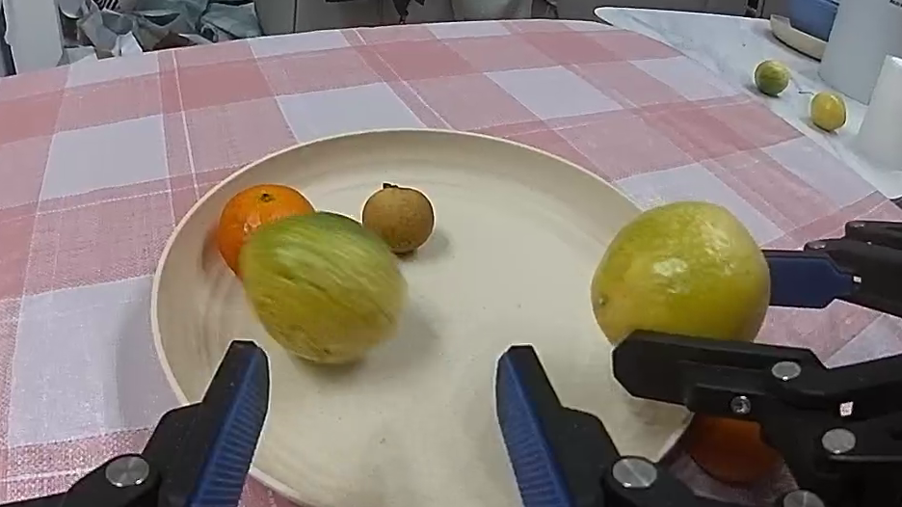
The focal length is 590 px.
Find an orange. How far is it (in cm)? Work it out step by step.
Pixel: (254, 205)
Edges: (218, 247), (292, 188)
Size in pixels = √((292 − 218)² + (247 − 188)²) = 95 px
Physical size ≈ 3.5 cm
Depth = focal length × physical size ÷ size in pixels = 590 × 3.5 ÷ 95 = 21.7 cm
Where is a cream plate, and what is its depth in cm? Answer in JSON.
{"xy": [388, 440], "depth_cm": 17.1}
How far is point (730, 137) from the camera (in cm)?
35.8
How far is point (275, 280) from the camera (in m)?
0.168
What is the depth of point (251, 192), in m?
0.218
